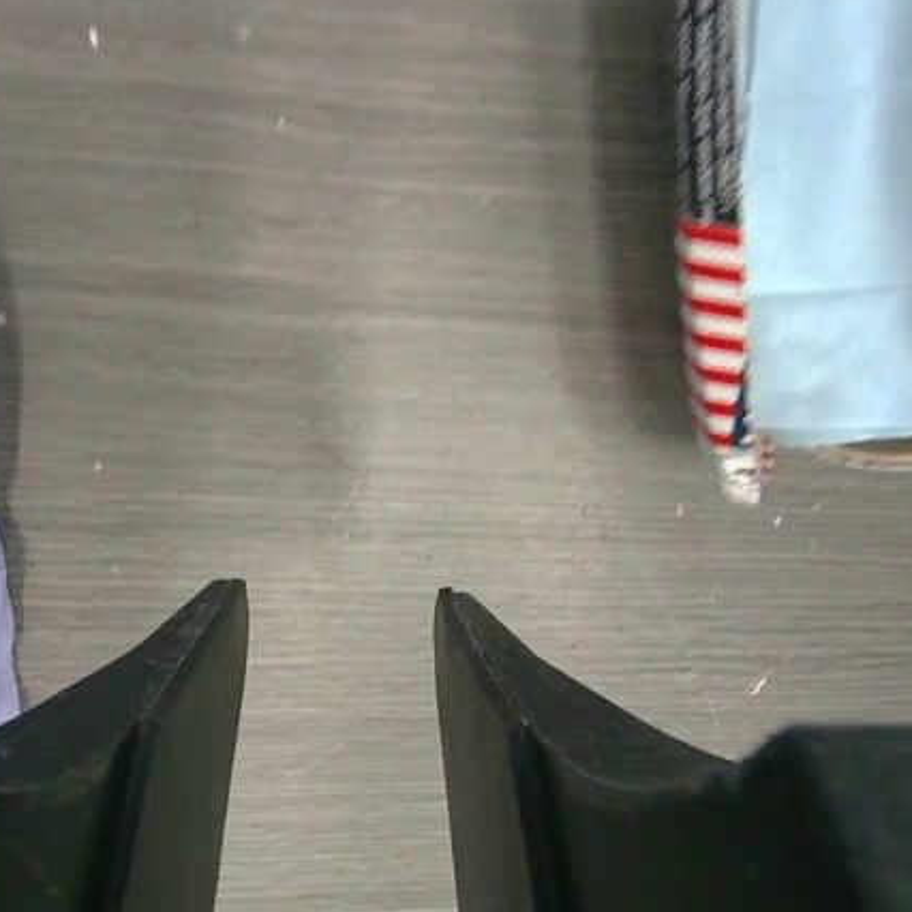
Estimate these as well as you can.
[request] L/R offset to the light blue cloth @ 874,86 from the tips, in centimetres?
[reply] 13.6 centimeters to the right.
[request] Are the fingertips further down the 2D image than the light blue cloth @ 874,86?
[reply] Yes.
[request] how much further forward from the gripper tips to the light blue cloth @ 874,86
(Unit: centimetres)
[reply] Approx. 13.7 centimeters.
